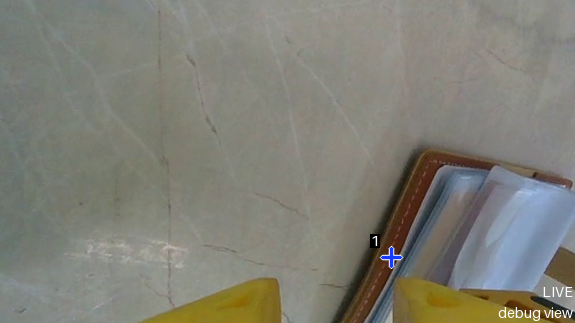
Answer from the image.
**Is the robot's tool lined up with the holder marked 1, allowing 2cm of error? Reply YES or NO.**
NO

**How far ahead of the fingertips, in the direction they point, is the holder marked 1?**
about 5.3cm

